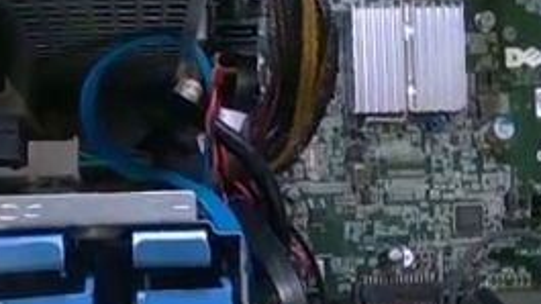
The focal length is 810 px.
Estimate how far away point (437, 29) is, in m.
0.30
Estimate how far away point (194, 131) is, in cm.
23.4
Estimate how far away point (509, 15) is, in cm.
31.5
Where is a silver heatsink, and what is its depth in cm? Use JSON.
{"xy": [405, 41], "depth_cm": 30.6}
